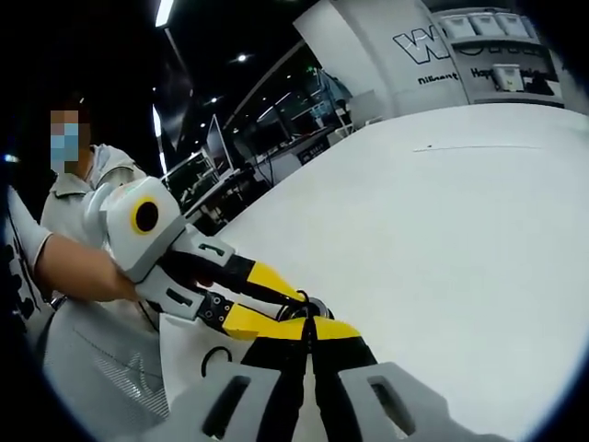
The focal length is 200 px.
Q1. The point at <247, 282> from the point at <367, 258>, distance in meters? Answer in JSON.
A1. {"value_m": 0.112}

Q2. Does the gap between the lens and the point at <397, 127> exceed 0.8 m? Answer in JSON.
A2. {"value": false}

Q3. Which is the closer of the two, the point at <325, 261> or the point at <264, 156>? Answer in JSON.
A3. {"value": "point at <325, 261>"}

Q4. How far is the point at <367, 258> from where the picture was taken in meters? Answer in JSON.
A4. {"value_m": 0.179}

